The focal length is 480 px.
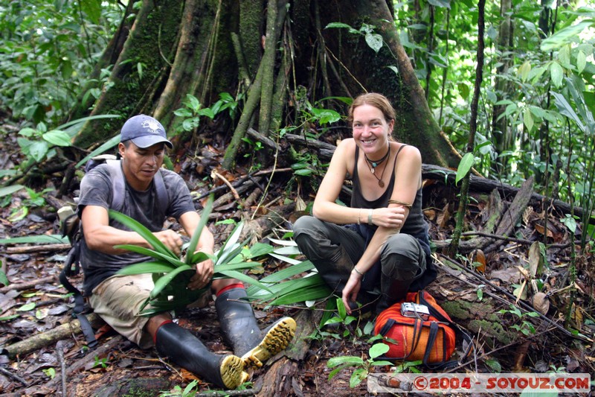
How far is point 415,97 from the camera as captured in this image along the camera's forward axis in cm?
484

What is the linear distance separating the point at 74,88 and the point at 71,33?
859mm

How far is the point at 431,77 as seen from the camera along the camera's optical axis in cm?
623

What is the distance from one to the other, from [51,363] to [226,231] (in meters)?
1.80

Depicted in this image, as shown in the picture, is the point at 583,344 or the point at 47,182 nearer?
the point at 583,344

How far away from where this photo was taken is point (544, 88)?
4.86 m

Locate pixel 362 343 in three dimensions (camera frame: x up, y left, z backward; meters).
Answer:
(-0.92, -0.41, -3.04)

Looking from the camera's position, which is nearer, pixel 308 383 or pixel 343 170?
pixel 308 383

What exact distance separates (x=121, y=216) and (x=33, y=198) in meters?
3.02

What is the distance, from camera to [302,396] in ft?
8.68

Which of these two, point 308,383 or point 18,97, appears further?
point 18,97

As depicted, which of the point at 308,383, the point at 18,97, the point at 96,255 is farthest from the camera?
the point at 18,97

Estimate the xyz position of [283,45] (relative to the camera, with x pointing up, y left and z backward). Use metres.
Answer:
(1.69, 0.15, -5.30)

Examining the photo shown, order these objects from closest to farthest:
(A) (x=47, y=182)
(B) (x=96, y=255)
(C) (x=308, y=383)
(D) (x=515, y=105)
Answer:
(C) (x=308, y=383), (B) (x=96, y=255), (D) (x=515, y=105), (A) (x=47, y=182)

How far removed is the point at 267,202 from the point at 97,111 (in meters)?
2.49

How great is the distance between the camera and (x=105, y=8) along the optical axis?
8.39m

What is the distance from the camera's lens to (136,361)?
3049mm

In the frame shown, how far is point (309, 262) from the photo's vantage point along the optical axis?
361 centimetres

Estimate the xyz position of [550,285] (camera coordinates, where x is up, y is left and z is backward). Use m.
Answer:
(-0.63, -1.83, -3.47)

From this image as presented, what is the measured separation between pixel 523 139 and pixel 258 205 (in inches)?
146

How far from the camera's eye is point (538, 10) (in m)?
4.80

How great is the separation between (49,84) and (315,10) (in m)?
3.81

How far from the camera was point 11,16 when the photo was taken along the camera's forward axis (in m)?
7.39
